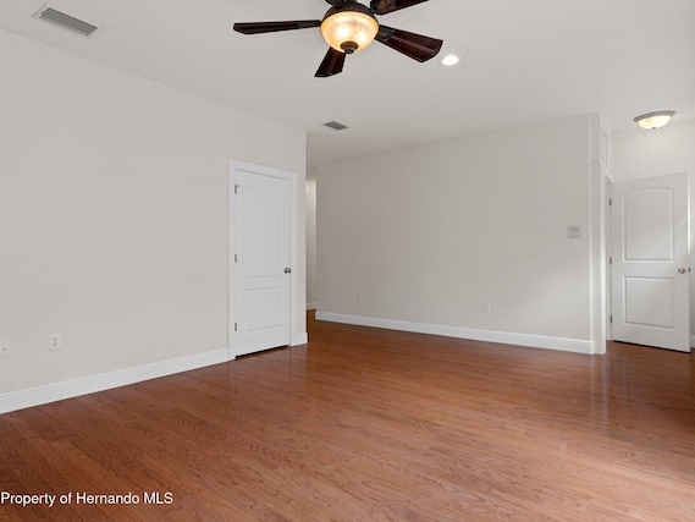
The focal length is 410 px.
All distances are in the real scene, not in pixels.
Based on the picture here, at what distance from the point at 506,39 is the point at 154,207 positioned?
3.26m

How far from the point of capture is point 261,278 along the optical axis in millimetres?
4772

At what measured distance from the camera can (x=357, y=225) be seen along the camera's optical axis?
6.85 meters

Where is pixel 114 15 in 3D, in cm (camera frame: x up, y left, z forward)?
(166, 158, 275)

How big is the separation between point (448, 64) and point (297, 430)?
10.1 ft

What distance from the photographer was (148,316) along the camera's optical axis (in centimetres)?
372

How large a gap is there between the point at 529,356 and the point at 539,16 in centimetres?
336

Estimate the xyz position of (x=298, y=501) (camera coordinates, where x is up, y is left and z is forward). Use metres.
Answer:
(-1.10, 0.22, 1.88)

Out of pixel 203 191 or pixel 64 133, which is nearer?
pixel 64 133

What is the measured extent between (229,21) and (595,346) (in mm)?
4886

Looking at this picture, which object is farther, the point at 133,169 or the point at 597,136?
the point at 597,136

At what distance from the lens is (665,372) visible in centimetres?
398

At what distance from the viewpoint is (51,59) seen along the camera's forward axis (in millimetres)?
3154

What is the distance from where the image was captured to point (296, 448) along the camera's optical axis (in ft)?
7.86

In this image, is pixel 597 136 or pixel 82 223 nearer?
pixel 82 223

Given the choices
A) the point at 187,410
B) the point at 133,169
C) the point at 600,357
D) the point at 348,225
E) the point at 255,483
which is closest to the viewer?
the point at 255,483

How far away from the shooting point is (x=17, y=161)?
2977mm

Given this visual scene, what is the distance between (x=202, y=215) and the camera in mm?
4164

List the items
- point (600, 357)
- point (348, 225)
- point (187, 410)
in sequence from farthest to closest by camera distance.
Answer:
point (348, 225) > point (600, 357) > point (187, 410)

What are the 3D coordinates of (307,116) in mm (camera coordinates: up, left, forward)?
(1666, 467, 4736)

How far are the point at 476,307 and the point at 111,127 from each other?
15.2 ft

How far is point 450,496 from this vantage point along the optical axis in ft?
6.32

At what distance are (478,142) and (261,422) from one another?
449 centimetres
